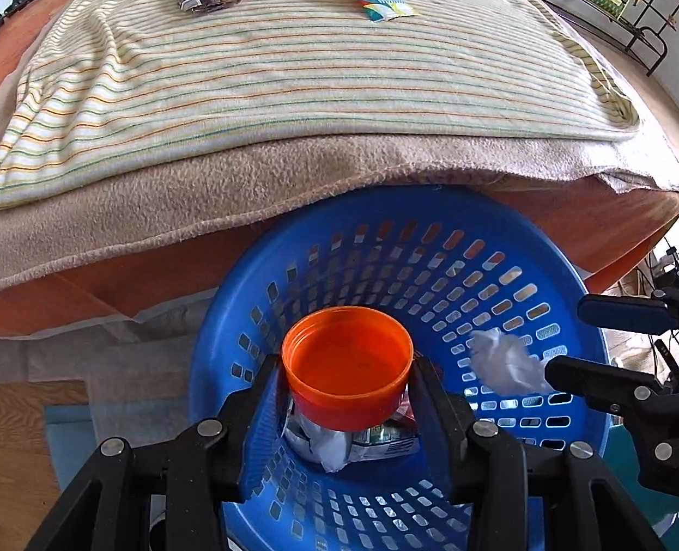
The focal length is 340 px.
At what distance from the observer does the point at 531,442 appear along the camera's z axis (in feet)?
0.675

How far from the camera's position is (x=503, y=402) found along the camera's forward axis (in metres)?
0.265

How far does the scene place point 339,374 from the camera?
0.404ft

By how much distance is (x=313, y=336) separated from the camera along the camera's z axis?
0.423 ft

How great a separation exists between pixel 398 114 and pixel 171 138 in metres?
0.095

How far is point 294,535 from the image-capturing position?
0.459 ft

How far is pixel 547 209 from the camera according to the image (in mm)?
225

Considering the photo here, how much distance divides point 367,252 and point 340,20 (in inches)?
6.53

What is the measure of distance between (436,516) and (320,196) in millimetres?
252

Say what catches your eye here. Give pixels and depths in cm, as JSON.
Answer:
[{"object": "orange cap", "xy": [346, 365], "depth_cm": 12.7}, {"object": "blue basket", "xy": [570, 285], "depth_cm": 18.7}]

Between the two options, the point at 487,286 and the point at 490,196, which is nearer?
the point at 490,196

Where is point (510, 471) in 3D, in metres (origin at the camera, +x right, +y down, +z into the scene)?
(0.037, 0.042, 0.057)

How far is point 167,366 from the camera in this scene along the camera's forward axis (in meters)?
0.353

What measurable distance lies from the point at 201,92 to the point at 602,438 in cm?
29.2

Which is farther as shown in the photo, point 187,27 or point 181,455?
point 187,27

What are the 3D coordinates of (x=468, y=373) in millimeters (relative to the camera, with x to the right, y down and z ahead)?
(137, 104, 328)

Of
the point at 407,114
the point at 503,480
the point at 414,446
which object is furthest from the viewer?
the point at 414,446

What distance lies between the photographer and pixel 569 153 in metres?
0.151
